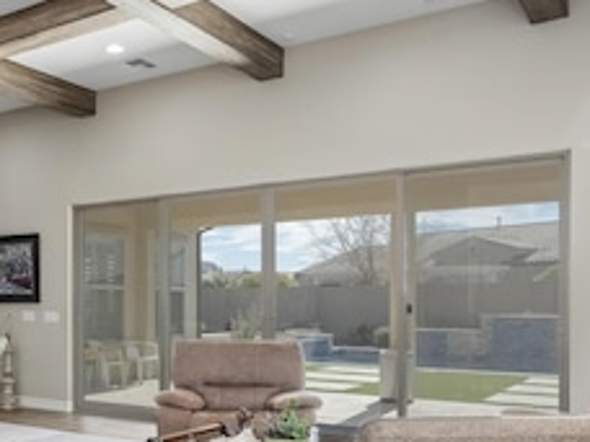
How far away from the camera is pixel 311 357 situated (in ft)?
20.7

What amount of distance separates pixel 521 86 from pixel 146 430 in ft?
13.0

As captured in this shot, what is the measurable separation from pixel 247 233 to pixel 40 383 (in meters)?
2.82

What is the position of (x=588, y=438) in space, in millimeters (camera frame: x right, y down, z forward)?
(469, 367, 1316)

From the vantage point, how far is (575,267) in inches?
216

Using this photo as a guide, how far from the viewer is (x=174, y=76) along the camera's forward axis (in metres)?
7.04

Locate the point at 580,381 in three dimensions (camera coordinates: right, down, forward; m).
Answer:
(1.85, 1.11, 5.40)

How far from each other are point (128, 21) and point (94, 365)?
11.5ft

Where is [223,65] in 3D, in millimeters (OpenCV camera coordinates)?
(-683, -1336, 6827)

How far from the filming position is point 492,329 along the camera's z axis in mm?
5706

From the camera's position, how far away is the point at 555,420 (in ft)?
4.46

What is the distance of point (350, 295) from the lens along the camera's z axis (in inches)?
245

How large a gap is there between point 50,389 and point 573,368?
15.9ft

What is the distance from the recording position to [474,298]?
5.76 m

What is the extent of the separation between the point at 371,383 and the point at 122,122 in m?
3.42

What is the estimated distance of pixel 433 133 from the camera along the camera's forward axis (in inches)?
235

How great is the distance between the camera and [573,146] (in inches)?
219

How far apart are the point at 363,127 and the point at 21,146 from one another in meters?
3.74

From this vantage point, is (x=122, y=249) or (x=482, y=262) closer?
(x=482, y=262)
